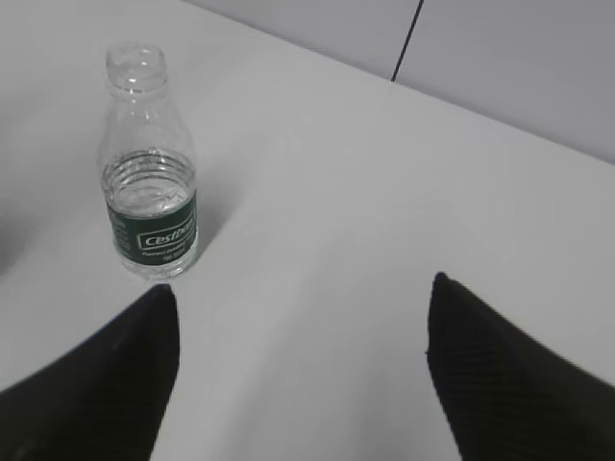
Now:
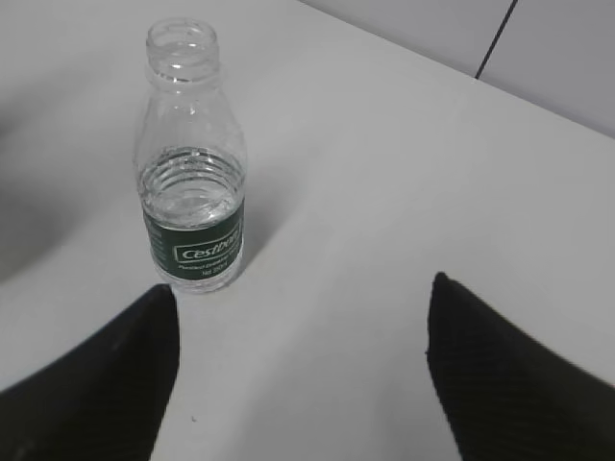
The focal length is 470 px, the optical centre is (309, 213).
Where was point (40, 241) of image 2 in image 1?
[9, 245]
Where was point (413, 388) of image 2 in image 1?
[351, 340]
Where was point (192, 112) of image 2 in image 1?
[147, 117]
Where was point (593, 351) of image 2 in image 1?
[497, 298]
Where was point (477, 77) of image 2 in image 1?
[393, 80]
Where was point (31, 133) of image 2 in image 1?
out of view
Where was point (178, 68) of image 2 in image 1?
[133, 82]
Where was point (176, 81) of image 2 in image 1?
[132, 92]
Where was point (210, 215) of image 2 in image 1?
[167, 206]
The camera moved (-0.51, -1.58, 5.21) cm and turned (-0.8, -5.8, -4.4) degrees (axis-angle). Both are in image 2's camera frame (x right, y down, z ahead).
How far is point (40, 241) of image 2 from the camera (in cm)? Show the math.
In image 1: (9, 245)
Lens distortion: small
Without the rotation = (9, 245) rotated by (0.8, 5.8, 4.4) degrees = (71, 217)
Disparity in x = 71 − 40 = 31 px
Pixels from centre = 71 − 309 = -238 px
Depth = (focal length × move right − pixels from centre × move ahead) ÷ disparity = (470 × (-0.51) − (-238) × 5.21) ÷ 31 = (-239.7 − (-1239.98)) ÷ 31 = 1000.28 ÷ 31 = 32.3 cm
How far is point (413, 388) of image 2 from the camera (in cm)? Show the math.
In image 1: (351, 340)
Lens distortion: small
Without the rotation = (351, 340) rotated by (0.8, 5.8, 4.4) degrees = (389, 339)
Disparity in y = 339 − 388 = -49 px
Pixels from centre = 339 − 213 = 126 px
Depth = (focal length × move down − pixels from centre × move ahead) ÷ disparity = (470 × (-1.58) − 126 × 5.21) ÷ (-49) = (-742.6 − 656.46) ÷ (-49) = -1399.06 ÷ (-49) = 28.6 cm
